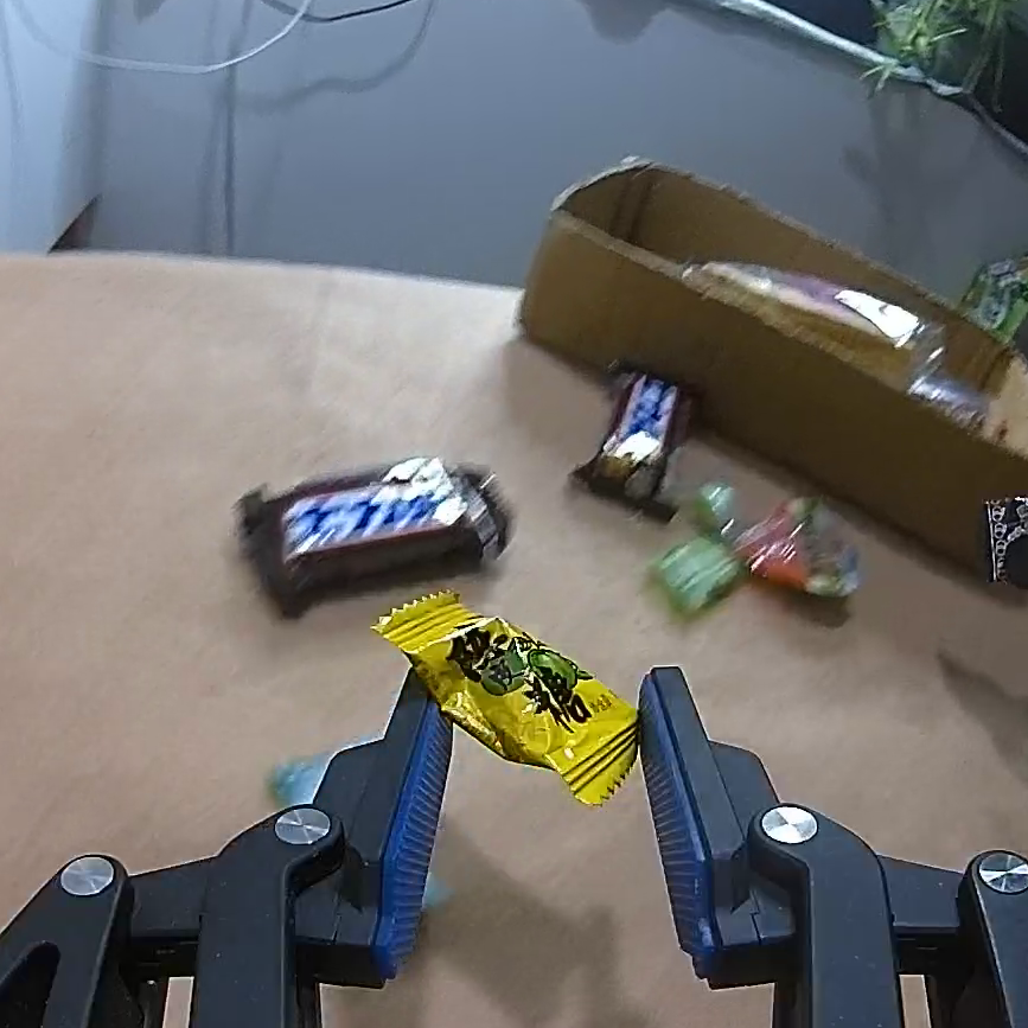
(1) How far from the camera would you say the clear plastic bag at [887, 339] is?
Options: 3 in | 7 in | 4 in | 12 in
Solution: 12 in
